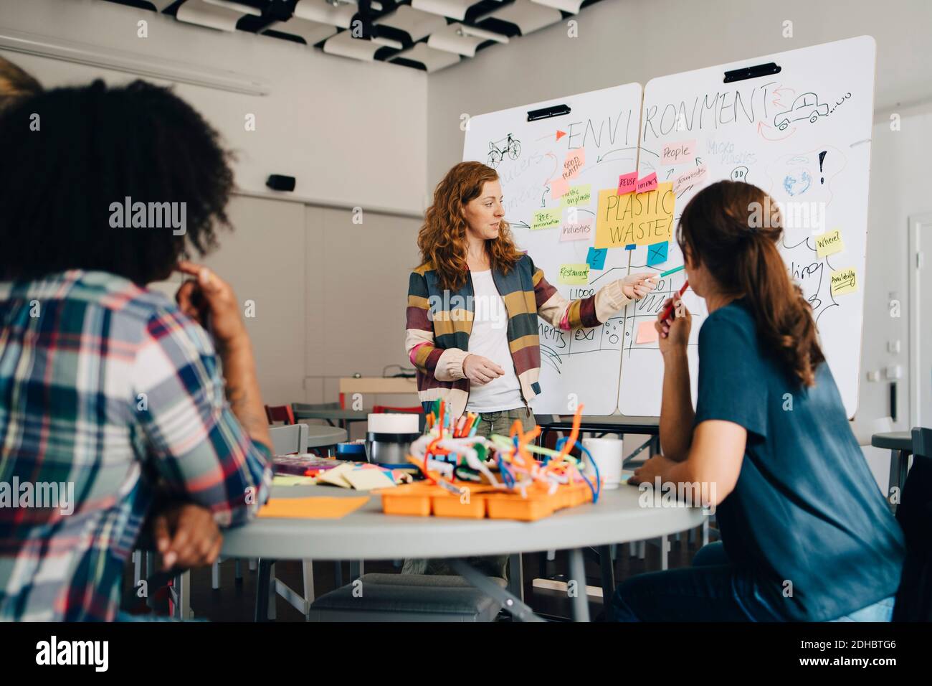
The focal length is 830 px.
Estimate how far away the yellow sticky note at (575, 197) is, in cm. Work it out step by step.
Edge pixels: (561, 199), (590, 195)
Real size ≈ 11.9 cm
Size in pixels = sqrt((590 - 561)^2 + (199 - 195)^2) = 29 px
Depth = focal length * real size / size in pixels = 830 * 11.9 / 29 = 340.6 cm
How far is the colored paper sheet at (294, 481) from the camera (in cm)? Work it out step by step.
Edge pixels: (272, 480), (316, 480)
Real size ≈ 8.6 cm
Size in pixels = 316 - 272 = 44 px
Depth = focal length * real size / size in pixels = 830 * 8.6 / 44 = 162.2 cm
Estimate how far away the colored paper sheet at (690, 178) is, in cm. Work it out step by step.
Edge pixels: (673, 187), (707, 172)
Real size ≈ 13.8 cm
Size in pixels = sqrt((707 - 673)^2 + (187 - 172)^2) = 37 px
Depth = focal length * real size / size in pixels = 830 * 13.8 / 37 = 309.6 cm
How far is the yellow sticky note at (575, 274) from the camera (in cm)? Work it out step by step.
Edge pixels: (558, 274), (588, 274)
Real size ≈ 12.1 cm
Size in pixels = 588 - 558 = 30 px
Depth = focal length * real size / size in pixels = 830 * 12.1 / 30 = 334.8 cm
